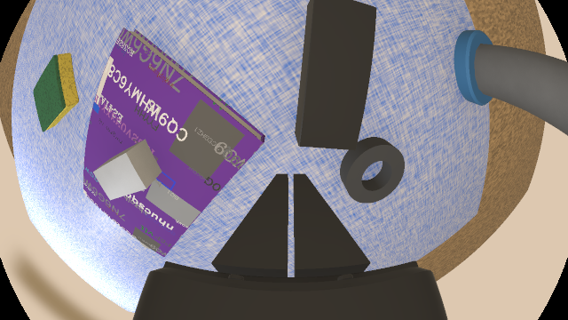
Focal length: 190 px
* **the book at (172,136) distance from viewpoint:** 0.131m
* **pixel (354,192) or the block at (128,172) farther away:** Pixel (354,192)
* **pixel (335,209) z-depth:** 0.195m
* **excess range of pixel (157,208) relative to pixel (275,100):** 0.025m
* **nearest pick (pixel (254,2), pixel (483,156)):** Pixel (254,2)
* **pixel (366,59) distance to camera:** 0.100m
